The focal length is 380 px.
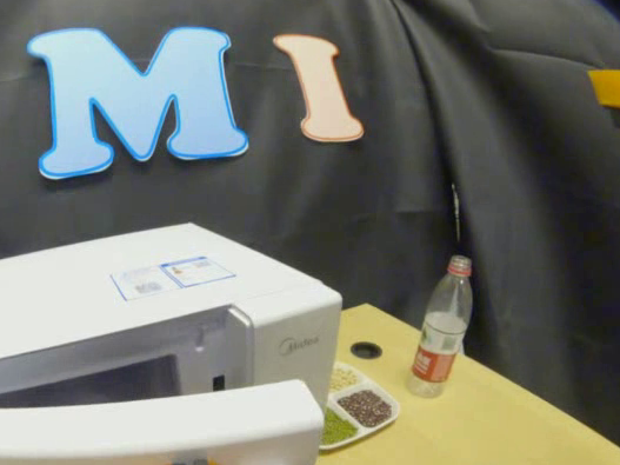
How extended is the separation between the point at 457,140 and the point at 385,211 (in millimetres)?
299

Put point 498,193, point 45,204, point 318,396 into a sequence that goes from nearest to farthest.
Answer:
point 318,396
point 45,204
point 498,193

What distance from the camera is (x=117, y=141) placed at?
53.7cm

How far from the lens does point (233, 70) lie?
2.166 feet

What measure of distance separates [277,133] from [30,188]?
47.3 centimetres

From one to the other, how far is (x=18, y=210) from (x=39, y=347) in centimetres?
41.6

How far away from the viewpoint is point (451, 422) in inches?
18.23

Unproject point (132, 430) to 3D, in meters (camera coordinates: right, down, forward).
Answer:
(-0.059, 0.079, 0.103)

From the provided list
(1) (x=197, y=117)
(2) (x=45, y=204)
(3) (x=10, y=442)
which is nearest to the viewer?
(3) (x=10, y=442)

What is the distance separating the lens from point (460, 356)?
64.6cm

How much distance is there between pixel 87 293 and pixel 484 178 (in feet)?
2.972

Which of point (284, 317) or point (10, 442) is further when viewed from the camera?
point (284, 317)

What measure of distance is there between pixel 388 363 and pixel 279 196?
41.3 centimetres

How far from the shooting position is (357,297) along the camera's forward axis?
896mm

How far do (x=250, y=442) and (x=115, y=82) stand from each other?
24.28 inches

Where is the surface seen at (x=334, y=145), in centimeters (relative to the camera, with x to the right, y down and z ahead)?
(6.5, -22.1, 83.0)

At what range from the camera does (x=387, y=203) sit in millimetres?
919

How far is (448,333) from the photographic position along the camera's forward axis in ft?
1.595

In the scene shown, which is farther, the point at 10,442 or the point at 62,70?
the point at 62,70

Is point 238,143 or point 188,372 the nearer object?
point 188,372

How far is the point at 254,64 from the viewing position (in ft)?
2.265

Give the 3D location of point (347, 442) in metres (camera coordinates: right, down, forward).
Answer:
(0.067, 0.289, 0.407)

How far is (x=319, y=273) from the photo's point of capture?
812mm
